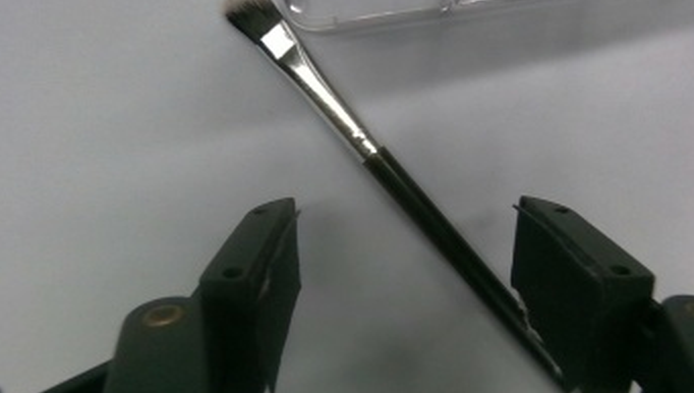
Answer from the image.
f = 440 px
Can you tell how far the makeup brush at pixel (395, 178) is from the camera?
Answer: Approx. 11.8 cm.
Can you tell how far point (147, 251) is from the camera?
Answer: Approx. 11.9 cm.
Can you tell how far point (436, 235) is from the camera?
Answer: Approx. 12.0 cm.
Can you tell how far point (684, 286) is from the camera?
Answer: Approx. 12.8 cm.
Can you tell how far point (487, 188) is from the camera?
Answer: Approx. 12.3 cm.
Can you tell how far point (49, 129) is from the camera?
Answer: Approx. 11.6 cm.
